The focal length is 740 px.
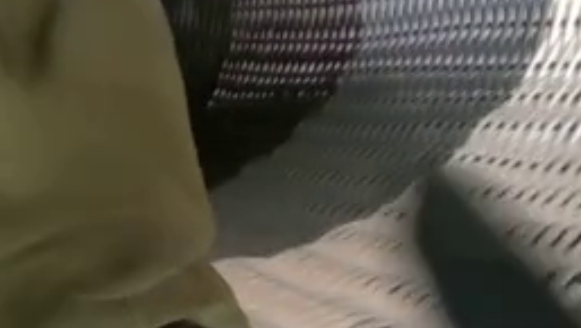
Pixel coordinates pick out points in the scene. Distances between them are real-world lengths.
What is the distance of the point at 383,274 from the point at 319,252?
1.93 inches

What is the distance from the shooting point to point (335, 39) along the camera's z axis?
1.989ft

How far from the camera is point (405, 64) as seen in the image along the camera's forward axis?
1.850 feet

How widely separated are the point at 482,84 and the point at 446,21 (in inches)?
2.70

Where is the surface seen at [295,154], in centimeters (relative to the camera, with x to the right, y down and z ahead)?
(0.1, -0.6, 53.7)

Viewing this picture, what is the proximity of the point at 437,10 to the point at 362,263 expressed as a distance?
10.36 inches

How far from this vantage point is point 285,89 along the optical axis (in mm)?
601

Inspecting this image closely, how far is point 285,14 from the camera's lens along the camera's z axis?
1.983 ft

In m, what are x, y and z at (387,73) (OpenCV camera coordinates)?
(0.069, -0.067, 0.570)

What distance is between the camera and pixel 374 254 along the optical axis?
36.7 cm

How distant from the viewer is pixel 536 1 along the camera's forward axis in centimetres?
50.6

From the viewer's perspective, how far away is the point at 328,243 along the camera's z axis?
0.394 meters

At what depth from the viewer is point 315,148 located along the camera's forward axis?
0.534 metres

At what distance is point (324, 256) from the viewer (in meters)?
0.372

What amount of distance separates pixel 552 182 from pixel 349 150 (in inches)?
5.96

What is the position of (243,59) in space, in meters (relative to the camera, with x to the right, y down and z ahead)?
(-0.042, -0.086, 0.609)

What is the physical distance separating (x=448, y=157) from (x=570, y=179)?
0.078 m

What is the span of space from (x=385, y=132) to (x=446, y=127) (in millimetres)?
44
